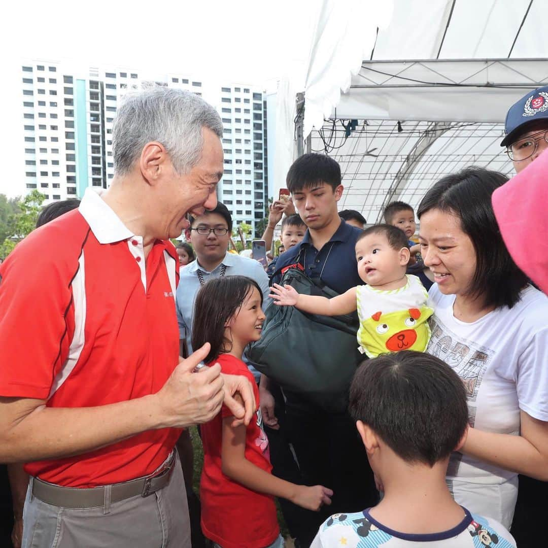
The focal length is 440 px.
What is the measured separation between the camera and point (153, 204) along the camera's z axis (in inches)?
59.2

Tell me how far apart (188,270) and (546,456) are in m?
2.65

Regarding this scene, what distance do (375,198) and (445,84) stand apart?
1708 centimetres

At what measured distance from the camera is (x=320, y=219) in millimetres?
2762

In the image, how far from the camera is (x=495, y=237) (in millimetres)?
1491

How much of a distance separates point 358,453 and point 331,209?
1446 mm

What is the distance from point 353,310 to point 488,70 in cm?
568

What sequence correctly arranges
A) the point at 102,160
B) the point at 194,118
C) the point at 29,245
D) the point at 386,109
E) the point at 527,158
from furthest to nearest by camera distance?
the point at 102,160
the point at 386,109
the point at 527,158
the point at 194,118
the point at 29,245

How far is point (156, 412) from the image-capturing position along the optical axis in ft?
4.03

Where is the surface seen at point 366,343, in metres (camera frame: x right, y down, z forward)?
(0.42, 0.32, 2.03)

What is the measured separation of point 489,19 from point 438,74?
2.33 m

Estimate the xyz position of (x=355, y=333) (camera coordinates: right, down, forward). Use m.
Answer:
(0.40, 0.29, 2.16)

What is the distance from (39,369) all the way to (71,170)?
8467 centimetres

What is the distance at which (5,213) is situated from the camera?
196 feet

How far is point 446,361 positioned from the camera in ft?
5.16

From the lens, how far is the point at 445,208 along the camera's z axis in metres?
1.54

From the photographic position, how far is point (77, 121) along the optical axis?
77.9 metres

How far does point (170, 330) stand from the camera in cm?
158

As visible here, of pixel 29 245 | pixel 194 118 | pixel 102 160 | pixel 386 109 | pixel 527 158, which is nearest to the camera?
pixel 29 245

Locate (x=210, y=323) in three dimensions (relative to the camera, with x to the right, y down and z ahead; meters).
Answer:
(-0.30, 0.24, 2.10)

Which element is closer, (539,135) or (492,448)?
(492,448)

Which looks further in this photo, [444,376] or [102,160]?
[102,160]
